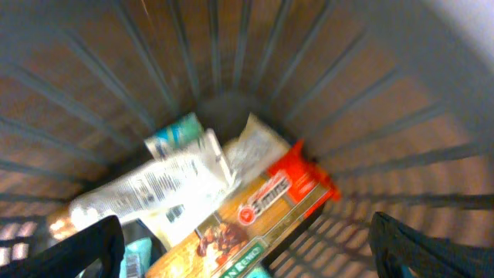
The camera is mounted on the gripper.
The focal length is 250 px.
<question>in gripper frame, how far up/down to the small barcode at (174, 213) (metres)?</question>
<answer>You'd move 0.156 m down.</answer>
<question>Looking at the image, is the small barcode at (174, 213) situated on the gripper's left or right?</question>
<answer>Left for the small barcode at (174, 213).</answer>
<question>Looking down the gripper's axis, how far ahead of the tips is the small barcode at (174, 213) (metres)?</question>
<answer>Something like 0.178 m.</answer>
